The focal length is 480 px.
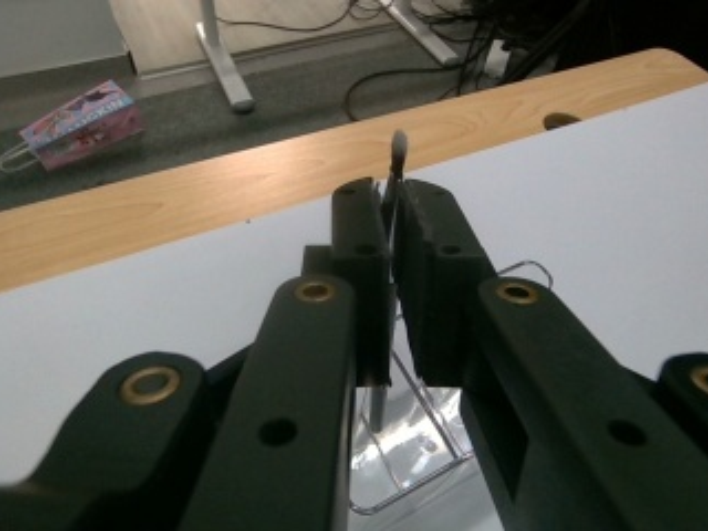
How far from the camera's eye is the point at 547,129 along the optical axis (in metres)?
0.48

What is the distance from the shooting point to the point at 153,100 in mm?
1517

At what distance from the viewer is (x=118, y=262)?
1.084 feet

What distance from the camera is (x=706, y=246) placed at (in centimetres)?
37.9

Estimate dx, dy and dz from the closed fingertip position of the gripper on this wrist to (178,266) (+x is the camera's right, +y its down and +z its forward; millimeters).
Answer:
(-127, 5, 224)

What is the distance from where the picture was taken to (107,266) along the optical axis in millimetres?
327

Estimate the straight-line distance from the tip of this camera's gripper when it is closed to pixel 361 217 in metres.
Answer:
0.009

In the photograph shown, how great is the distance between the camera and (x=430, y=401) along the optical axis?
282 mm

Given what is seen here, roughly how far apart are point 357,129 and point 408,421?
0.30m

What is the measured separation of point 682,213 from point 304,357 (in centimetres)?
44.3

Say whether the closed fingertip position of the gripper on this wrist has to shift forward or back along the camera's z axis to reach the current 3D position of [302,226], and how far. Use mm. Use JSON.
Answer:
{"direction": "forward", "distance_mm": 255}

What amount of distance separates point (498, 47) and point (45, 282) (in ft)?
5.70

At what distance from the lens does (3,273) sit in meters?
0.35

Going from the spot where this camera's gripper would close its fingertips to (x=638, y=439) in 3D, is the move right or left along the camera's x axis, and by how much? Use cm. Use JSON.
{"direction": "right", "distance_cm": 2.6}

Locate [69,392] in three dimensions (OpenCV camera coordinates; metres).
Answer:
(-0.162, 0.072, 0.274)

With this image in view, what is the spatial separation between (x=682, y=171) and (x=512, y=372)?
470 millimetres

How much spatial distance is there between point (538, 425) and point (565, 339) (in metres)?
0.01

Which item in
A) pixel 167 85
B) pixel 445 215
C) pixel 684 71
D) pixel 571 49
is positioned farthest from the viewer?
pixel 167 85

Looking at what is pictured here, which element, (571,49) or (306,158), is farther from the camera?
(571,49)

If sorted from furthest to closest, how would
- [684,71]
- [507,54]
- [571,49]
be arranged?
[507,54], [571,49], [684,71]

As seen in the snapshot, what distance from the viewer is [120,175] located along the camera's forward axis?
1.31 meters

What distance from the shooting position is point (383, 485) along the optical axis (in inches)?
10.03

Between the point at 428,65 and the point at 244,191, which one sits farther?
the point at 428,65

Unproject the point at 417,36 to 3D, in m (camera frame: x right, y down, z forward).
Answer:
(0.239, -0.866, 1.807)

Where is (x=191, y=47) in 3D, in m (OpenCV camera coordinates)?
(-0.580, -0.779, 1.717)

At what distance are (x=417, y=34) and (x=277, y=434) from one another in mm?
1985
